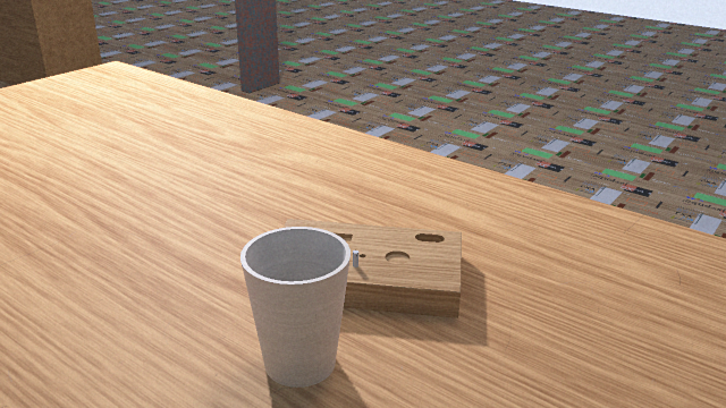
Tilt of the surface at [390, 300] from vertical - 0°
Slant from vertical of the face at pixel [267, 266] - 7°
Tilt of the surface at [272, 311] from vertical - 7°
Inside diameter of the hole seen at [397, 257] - 2.0 cm
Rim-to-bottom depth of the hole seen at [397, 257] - 0.3 cm
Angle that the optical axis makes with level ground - 27°
